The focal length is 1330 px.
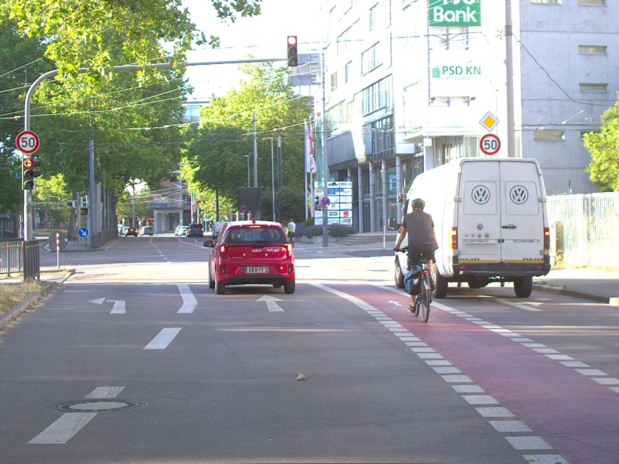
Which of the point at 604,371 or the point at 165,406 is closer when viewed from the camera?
the point at 165,406

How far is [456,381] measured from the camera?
39.7 feet

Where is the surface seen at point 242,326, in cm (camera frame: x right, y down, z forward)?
(-92, 130, 1828)

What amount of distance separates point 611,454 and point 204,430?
291 centimetres

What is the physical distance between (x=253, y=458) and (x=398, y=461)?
0.91 meters

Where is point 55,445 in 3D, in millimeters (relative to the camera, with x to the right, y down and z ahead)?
(-1686, 1407, 8834)

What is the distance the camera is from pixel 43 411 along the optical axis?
33.8 feet

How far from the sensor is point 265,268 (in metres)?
26.5

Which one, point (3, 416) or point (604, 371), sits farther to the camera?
point (604, 371)

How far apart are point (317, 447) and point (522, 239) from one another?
15813 millimetres

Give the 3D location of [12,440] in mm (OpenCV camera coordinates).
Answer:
(-2011, 1404, 9013)

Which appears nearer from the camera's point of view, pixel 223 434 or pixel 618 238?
pixel 223 434

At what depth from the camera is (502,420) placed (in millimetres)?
9834

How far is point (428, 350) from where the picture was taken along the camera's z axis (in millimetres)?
14933

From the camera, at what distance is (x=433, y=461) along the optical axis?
8.18 metres

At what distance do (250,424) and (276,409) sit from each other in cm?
67

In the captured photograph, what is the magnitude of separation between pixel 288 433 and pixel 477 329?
29.2 feet

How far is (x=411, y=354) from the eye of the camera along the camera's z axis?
1439 cm

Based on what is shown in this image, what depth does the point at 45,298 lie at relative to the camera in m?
23.8

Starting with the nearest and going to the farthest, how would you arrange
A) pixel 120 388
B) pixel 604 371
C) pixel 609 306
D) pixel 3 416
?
pixel 3 416 < pixel 120 388 < pixel 604 371 < pixel 609 306

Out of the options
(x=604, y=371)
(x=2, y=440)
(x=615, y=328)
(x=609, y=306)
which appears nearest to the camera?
(x=2, y=440)

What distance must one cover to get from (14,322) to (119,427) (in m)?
9.37

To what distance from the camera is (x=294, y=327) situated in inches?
719
